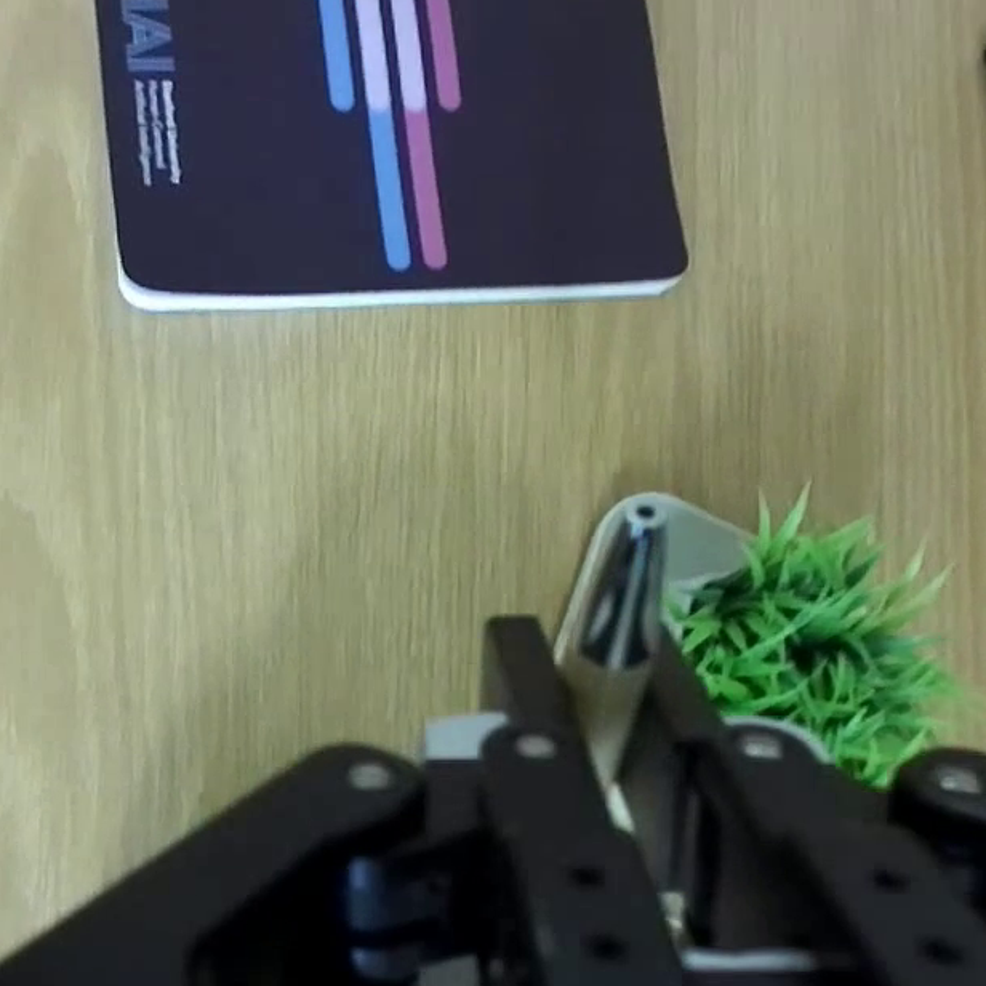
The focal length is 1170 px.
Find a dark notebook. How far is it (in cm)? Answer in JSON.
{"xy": [384, 130], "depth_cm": 41.3}
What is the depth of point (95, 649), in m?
0.373
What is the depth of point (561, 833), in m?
0.104
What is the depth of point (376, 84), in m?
0.415
